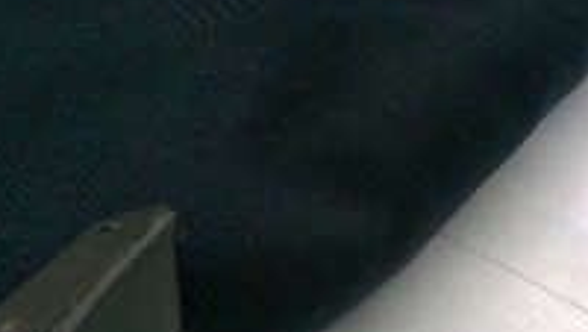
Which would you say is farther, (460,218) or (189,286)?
(460,218)

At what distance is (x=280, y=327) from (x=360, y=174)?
0.028 metres

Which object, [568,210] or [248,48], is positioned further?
[568,210]

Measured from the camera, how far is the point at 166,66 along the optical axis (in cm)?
13.6

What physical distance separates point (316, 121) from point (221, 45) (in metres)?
0.036

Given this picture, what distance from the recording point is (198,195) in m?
0.104

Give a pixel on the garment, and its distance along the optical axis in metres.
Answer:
[113, 80], 0.132 metres

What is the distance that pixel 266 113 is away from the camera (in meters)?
0.122

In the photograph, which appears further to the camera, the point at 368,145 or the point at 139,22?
the point at 139,22

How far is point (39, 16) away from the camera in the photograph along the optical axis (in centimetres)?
14.8

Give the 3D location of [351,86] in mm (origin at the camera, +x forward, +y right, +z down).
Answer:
(123, 11, -15)

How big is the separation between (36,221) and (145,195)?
16mm

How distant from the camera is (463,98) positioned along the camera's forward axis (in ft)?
0.386

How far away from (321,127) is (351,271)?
0.091 feet

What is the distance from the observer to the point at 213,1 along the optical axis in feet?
0.513

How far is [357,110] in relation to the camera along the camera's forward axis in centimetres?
11.6

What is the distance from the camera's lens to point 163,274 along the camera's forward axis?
8.4cm

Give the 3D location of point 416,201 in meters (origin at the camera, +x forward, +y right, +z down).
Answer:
(0.111, 0.022, 0.006)
